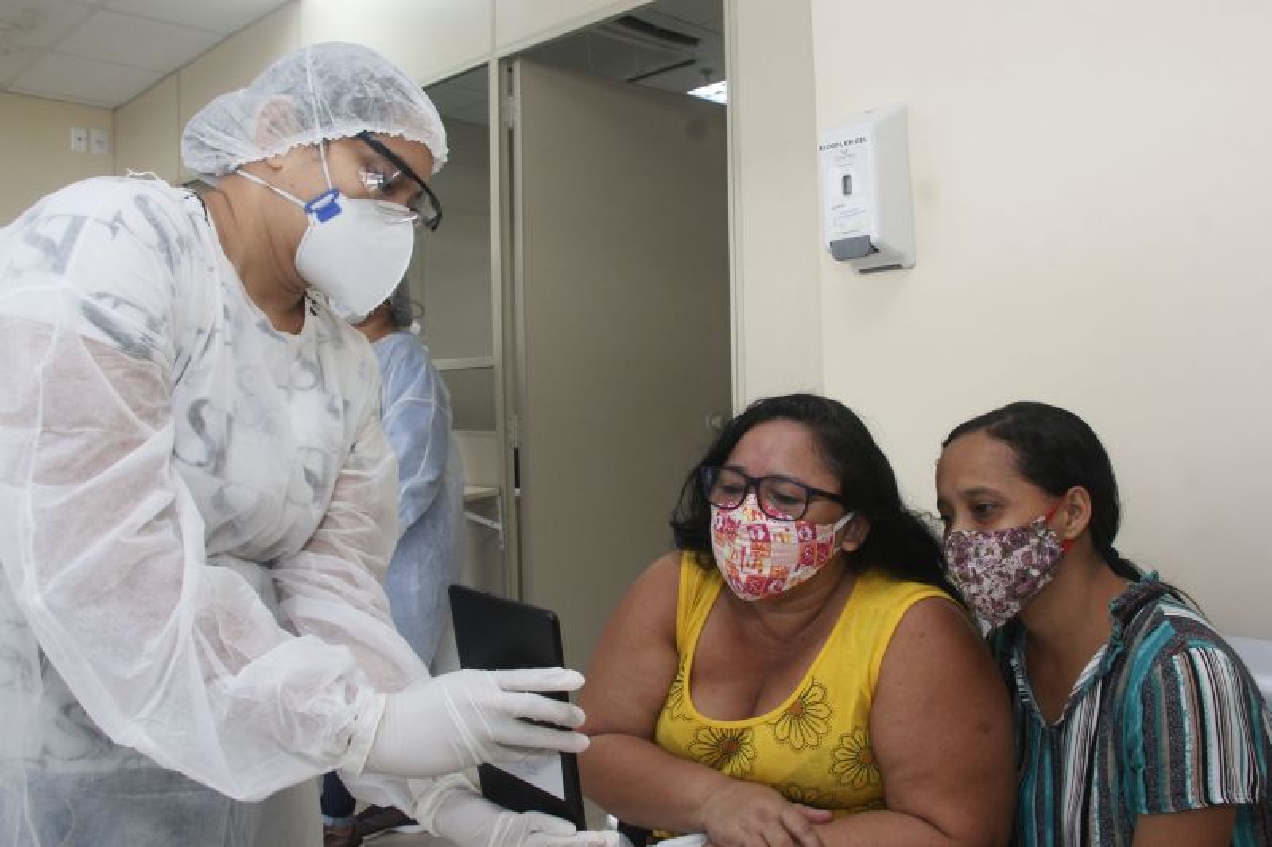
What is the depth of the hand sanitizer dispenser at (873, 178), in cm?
167.6
